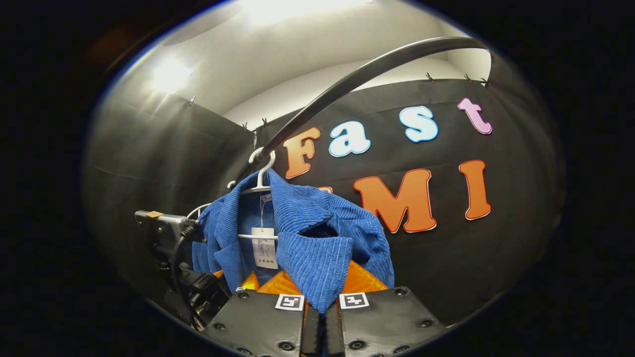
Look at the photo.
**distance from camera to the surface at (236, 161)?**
Measured from the camera, the surface at (236, 161) is 1116 millimetres away.

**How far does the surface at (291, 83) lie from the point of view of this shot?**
From the viewpoint of this photo, the surface at (291, 83) is 1780 millimetres away.

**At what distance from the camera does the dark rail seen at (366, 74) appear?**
The camera sees the dark rail seen at (366, 74) at a depth of 119 millimetres.

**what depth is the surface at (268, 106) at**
Looking through the camera, the surface at (268, 106) is about 1776 millimetres away.

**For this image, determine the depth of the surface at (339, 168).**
The camera sees the surface at (339, 168) at a depth of 846 millimetres.

